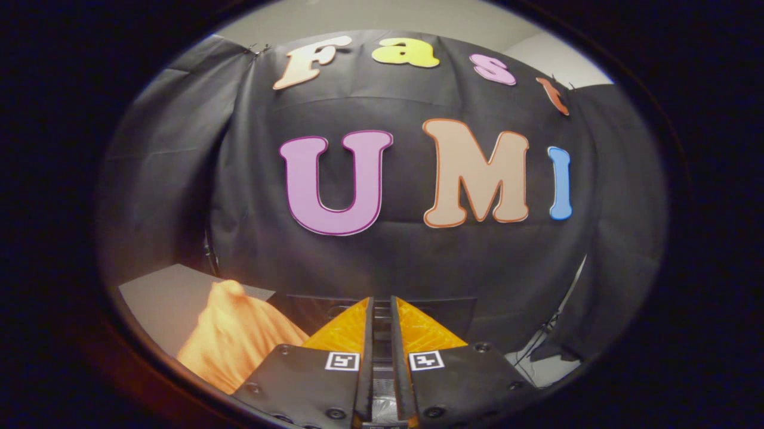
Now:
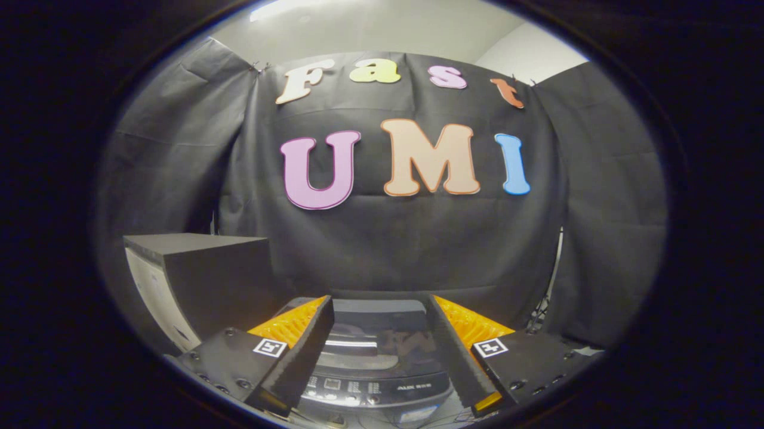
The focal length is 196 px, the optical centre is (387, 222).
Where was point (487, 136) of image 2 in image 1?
[539, 148]
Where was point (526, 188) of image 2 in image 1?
[569, 212]
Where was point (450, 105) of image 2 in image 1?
[501, 105]
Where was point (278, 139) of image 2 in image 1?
[277, 136]
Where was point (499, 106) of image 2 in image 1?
[549, 112]
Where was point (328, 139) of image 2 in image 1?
[346, 141]
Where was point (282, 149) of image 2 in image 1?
[282, 151]
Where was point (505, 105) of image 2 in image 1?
[553, 111]
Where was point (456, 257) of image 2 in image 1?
[490, 289]
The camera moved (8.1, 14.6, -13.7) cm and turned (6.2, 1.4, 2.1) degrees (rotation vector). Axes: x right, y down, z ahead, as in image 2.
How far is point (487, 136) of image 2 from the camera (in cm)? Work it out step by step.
In image 1: (539, 148)
Lens distortion: too large to triangulate
Depth by eye: about 60.6 cm
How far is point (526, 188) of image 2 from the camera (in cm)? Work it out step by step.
In image 1: (569, 212)
Lens distortion: too large to triangulate
Depth by eye: about 62.5 cm
